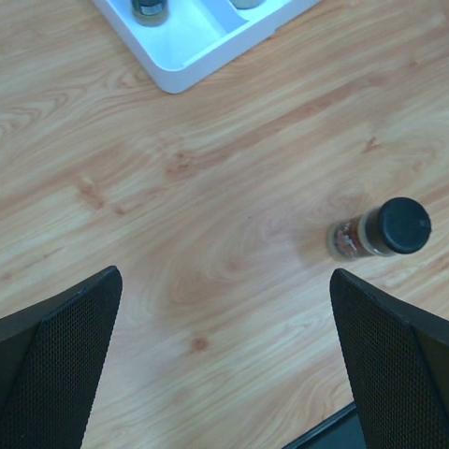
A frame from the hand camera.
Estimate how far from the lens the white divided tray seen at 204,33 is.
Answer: around 37.3 centimetres
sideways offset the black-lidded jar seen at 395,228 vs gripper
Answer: 11.7 centimetres to the right
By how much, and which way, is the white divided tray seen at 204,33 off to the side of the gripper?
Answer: 2.5 centimetres to the left
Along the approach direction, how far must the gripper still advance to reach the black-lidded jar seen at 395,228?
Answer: around 8.3 centimetres
